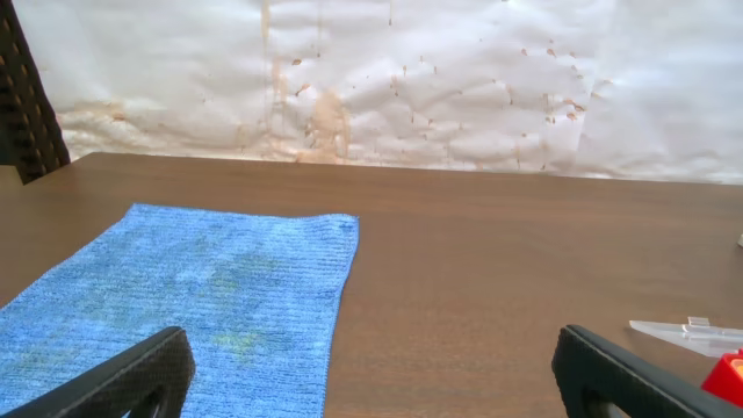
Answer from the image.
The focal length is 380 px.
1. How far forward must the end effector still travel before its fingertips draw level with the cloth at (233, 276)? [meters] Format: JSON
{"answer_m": 0.224}
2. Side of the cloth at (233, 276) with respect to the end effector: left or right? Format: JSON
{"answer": "left"}
